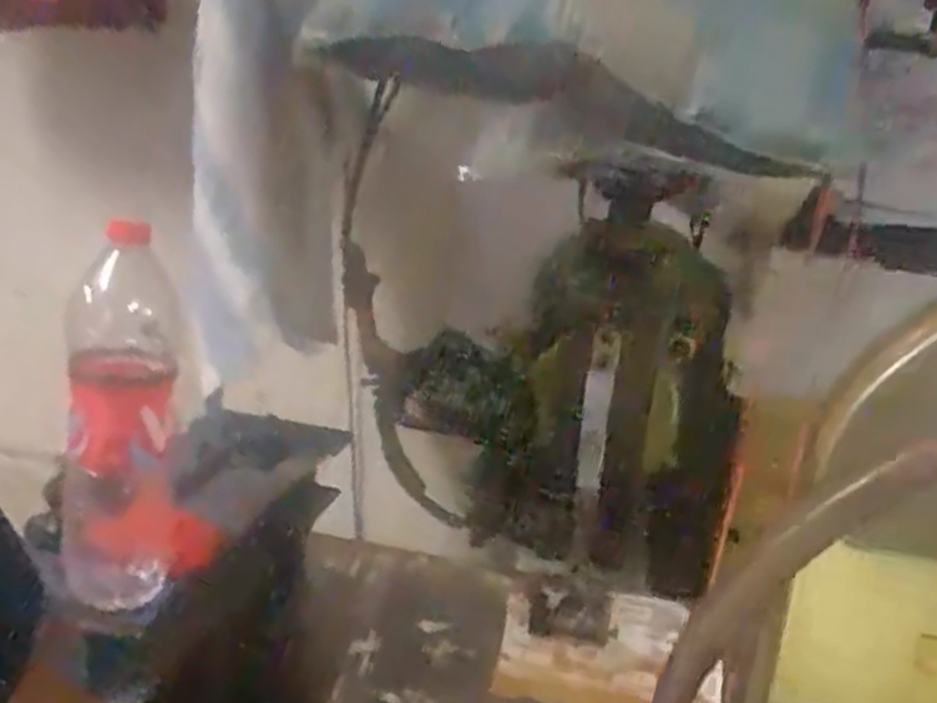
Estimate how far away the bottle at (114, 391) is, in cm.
73.2
